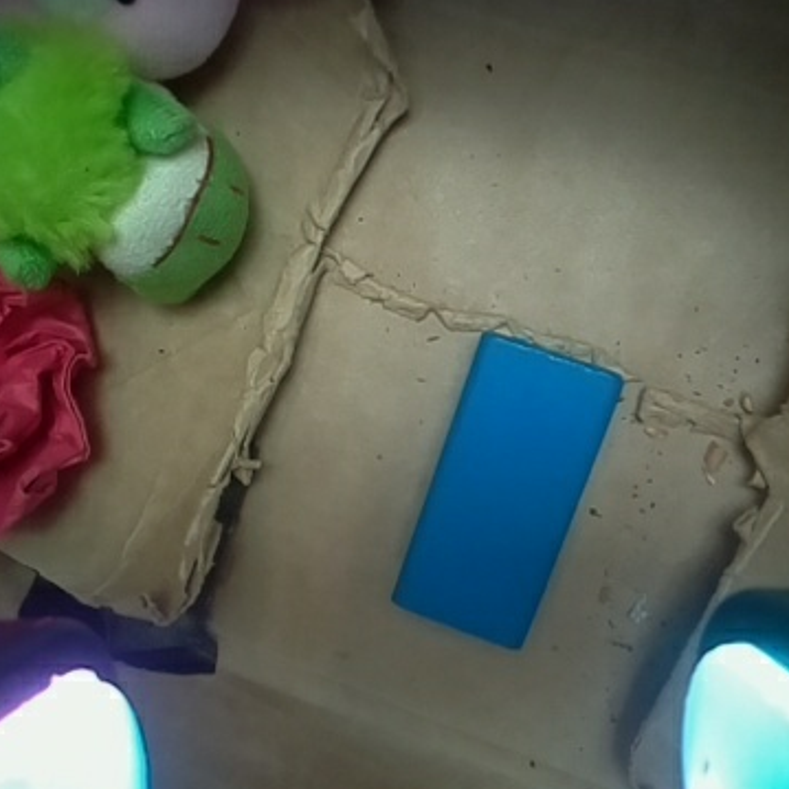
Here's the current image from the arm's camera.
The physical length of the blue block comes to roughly 6.6cm.
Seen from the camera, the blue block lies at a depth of 16.3cm.
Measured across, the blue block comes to 3.2cm.
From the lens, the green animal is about 13.5cm away.
